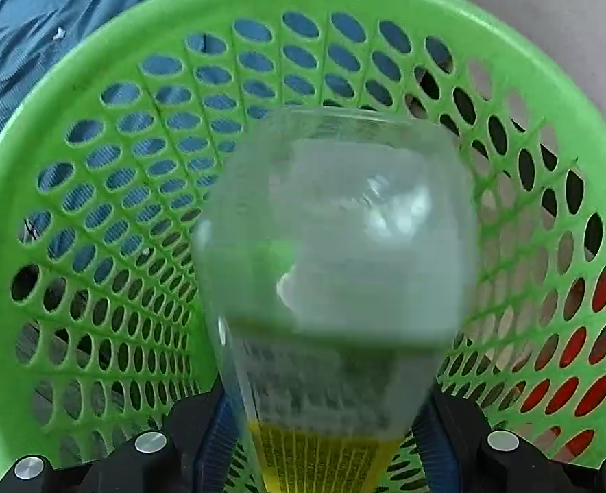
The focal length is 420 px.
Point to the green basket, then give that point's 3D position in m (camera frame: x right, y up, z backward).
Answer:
[2,236], at (-0.117, 0.004, -0.134)

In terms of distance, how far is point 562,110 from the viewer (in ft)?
0.505

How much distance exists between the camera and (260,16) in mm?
187

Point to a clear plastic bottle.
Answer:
(334,284)

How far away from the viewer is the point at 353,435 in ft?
0.269

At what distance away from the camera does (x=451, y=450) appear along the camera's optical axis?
72 mm

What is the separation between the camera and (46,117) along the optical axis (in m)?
0.150

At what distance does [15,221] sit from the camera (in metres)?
0.142

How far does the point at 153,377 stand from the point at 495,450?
203 millimetres

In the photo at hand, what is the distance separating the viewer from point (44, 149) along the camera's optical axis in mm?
153

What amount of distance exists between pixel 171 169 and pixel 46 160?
0.312ft

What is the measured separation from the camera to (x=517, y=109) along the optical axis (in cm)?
17.5

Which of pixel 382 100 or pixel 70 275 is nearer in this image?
pixel 70 275

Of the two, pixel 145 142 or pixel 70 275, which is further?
pixel 145 142

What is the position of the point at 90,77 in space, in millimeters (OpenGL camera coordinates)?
(-95, 75, -160)

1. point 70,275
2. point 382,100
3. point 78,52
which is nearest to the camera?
point 78,52

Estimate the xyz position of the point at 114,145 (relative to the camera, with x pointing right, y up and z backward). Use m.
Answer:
(-0.097, 0.052, -0.198)

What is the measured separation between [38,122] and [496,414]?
0.822ft
